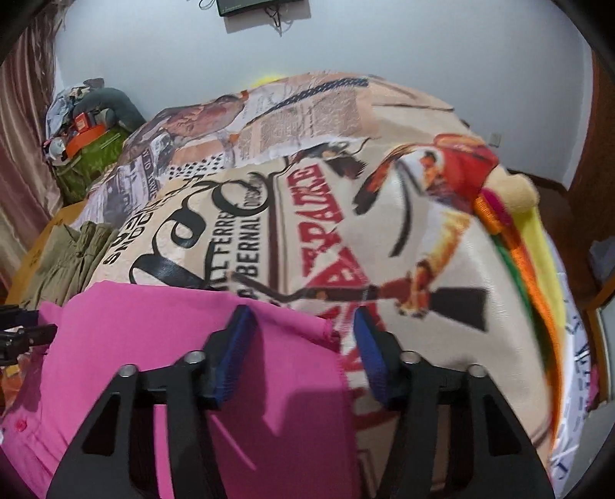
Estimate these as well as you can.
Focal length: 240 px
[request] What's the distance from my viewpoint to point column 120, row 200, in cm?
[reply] 36.3
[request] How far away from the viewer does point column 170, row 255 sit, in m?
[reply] 0.142
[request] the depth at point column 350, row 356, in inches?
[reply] 4.3
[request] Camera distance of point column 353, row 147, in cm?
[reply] 24.6
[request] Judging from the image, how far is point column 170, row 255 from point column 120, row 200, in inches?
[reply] 14.4
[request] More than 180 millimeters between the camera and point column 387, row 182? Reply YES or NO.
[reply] NO.
